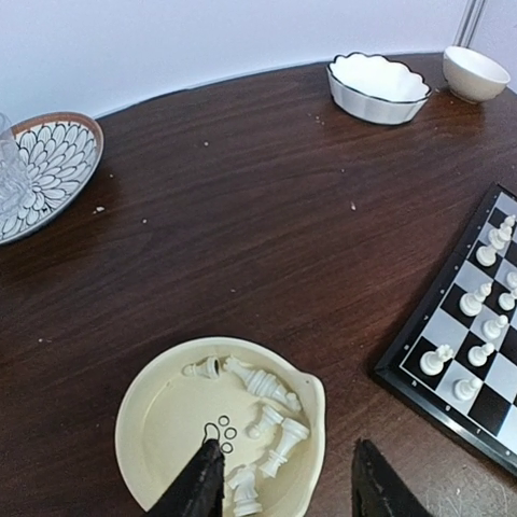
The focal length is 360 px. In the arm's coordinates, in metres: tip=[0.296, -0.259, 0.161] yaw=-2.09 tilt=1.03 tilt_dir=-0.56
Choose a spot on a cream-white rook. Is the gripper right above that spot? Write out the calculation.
Cream-white rook: at (295, 431)
Where the gripper would land: (274, 474)
Error right in the picture ≈ 0.012 m
Error up in the picture ≈ 0.027 m
Picture right, in the arm's axes = (cos(yaw), sin(yaw)) = (cos(-2.09), sin(-2.09)) = (-0.496, -0.868)
Picture up, in the arm's axes = (-sin(yaw), cos(yaw)) = (0.868, -0.496)
Move = error right × picture right + error up × picture up = 0.012 × (-0.496, -0.868) + 0.027 × (0.868, -0.496) = (0.017, -0.024) m
Target = tip + move = (0.296, -0.259) + (0.017, -0.024) = (0.313, -0.283) m
Length of the move = √(0.017² + (-0.024)²) = 0.029 m
Lined up (within 0.02 m)? 0.029 ≥ 0.02, so no
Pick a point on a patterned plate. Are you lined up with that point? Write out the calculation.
Patterned plate: at (61, 144)
Where the gripper would land: (274, 474)
Error right in the picture ≈ -0.265 m
Error up in the picture ≈ 0.317 m
Picture right, in the arm's axes = (cos(yaw), sin(yaw)) = (cos(-2.09), sin(-2.09)) = (-0.496, -0.868)
Picture up, in the arm's axes = (-sin(yaw), cos(yaw)) = (0.868, -0.496)
Move = error right × picture right + error up × picture up = -0.265 × (-0.496, -0.868) + 0.317 × (0.868, -0.496) = (0.407, 0.073) m
Target = tip + move = (0.296, -0.259) + (0.407, 0.073) = (0.703, -0.186) m
Length of the move = √(0.407² + 0.073²) = 0.413 m
Lined up (within 0.02 m)? 0.413 ≥ 0.02, so no
